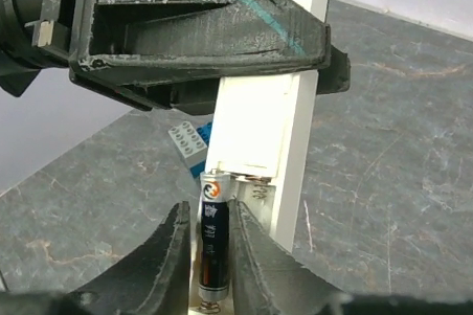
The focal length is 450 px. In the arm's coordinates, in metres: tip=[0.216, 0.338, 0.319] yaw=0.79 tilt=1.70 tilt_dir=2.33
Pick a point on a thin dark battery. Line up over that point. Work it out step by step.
Thin dark battery: pixel (218, 179)
Spot straight below the gripper: (210, 211)
Error right in the image ~ 0.004 m
Error up in the image ~ 0.007 m
Image right, in the arm's axes = (cos(yaw), sin(yaw)) = (cos(0.79), sin(0.79)) = (0.704, 0.710)
Image up, in the arm's axes = (-sin(yaw), cos(yaw)) = (-0.710, 0.704)
Move = error right * image right + error up * image up = 0.004 * (0.704, 0.710) + 0.007 * (-0.710, 0.704) = (-0.002, 0.008) m
New position = tip + move = (0.216, 0.338) + (-0.002, 0.008) = (0.214, 0.346) m
Length of the move = sqrt((-0.002)**2 + 0.008**2) = 0.008 m
Lined up already (within 0.02 m)? 0.008 < 0.02, so yes
